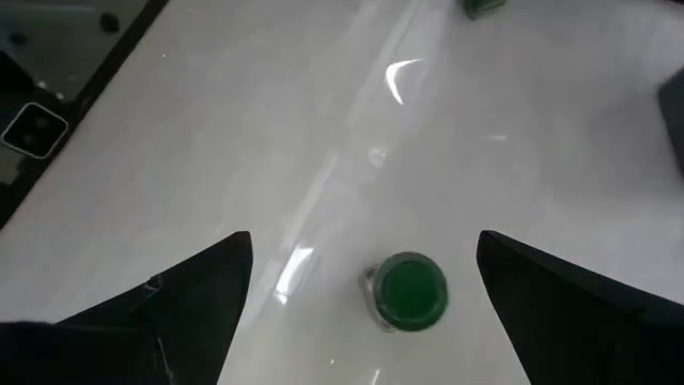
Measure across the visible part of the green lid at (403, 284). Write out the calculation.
True size: about 4.4 cm
Endpoints: (391, 255), (422, 331)
Apparent size = sqrt((422 - 391)^2 + (331 - 255)^2) = 82 px
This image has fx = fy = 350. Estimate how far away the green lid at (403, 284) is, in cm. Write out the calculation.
Distance = focal length * true size / apparent size = 350 * 4.4 / 82 = 18.8 cm
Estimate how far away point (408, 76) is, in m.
0.362
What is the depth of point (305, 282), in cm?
30.4
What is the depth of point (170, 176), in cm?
33.1
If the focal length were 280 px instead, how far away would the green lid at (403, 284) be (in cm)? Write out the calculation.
Distance = focal length * true size / apparent size = 280 * 4.4 / 82 = 15.0 cm
